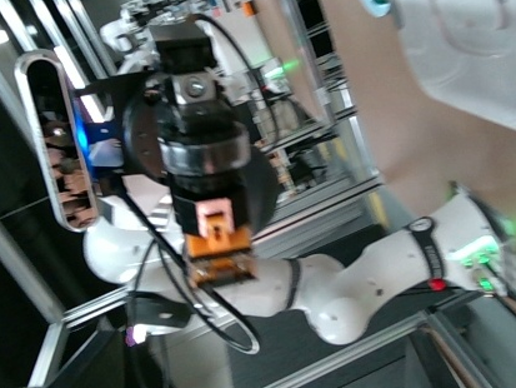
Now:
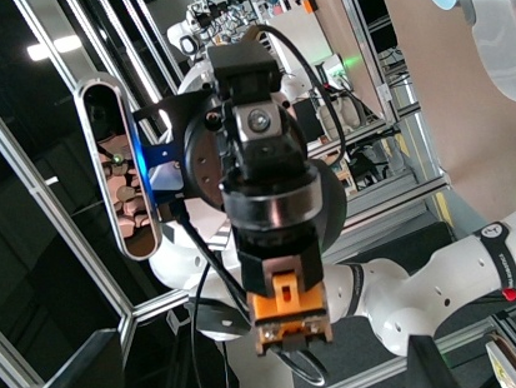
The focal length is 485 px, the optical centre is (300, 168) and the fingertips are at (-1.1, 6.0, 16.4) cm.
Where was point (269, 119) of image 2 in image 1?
[204, 86]
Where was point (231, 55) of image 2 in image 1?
[170, 32]
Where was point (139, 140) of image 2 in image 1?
[80, 116]
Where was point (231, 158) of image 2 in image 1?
[170, 124]
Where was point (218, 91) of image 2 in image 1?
[157, 67]
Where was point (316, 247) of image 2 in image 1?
[243, 196]
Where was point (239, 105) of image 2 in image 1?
[177, 74]
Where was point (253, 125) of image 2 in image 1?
[189, 91]
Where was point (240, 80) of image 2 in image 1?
[179, 53]
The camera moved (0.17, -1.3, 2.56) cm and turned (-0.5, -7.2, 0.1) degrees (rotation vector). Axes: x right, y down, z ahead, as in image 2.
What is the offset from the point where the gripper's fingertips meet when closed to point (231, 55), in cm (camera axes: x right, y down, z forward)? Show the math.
In image 1: (170, 32)
Lens distortion: too large to triangulate
Estimated depth ≈ 21.7 cm
Right of the camera = (x − centre x) × depth / focal length = (231 − 300) × 21.7 / 485 = -3.1 cm
Down from the camera = (y − centre y) × depth / focal length = (55 − 168) × 21.7 / 485 = -5.1 cm
From the fingertips = (right, down, depth) − fingertips = (-3.1, -5.1, 21.7) − (-1.1, 6.0, 16.4) = (-2.0, -11.1, 5.3) cm
Between the fingers? no
